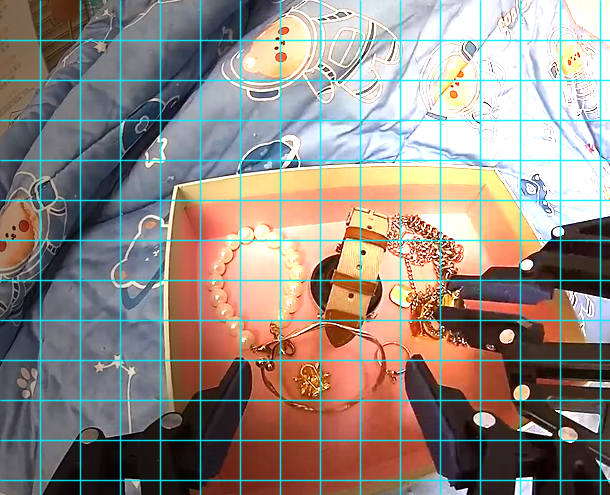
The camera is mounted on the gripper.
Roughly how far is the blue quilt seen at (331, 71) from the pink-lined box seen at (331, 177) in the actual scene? 76 millimeters.
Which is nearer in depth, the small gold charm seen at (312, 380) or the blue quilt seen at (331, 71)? The small gold charm.
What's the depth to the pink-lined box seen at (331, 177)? 161 millimeters.
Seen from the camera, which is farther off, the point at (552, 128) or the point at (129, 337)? The point at (552, 128).
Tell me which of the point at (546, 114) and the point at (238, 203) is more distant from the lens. The point at (546, 114).
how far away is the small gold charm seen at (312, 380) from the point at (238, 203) 100 millimeters.
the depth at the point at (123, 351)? 133 millimeters.
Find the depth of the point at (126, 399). 120 millimeters.
